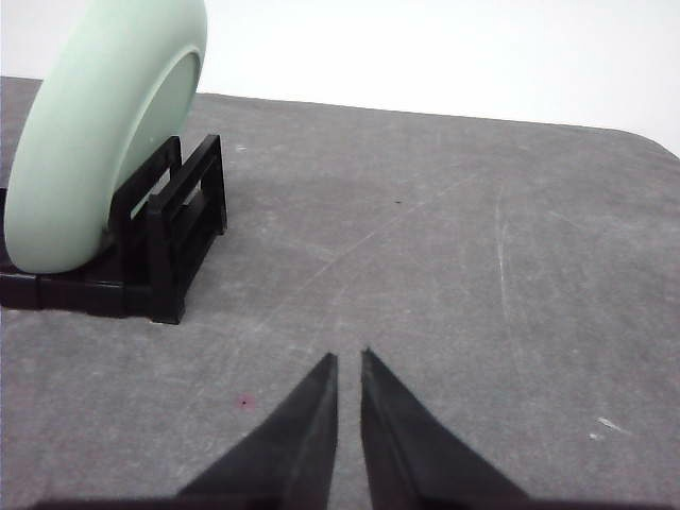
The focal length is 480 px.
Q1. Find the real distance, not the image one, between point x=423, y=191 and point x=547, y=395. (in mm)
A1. about 257 mm

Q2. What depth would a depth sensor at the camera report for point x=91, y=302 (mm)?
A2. about 292 mm

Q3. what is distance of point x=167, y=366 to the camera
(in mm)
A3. about 268 mm

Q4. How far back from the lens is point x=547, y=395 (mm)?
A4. about 273 mm

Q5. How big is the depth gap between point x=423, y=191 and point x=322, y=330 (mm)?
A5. about 181 mm

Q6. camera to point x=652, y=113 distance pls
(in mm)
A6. about 694 mm

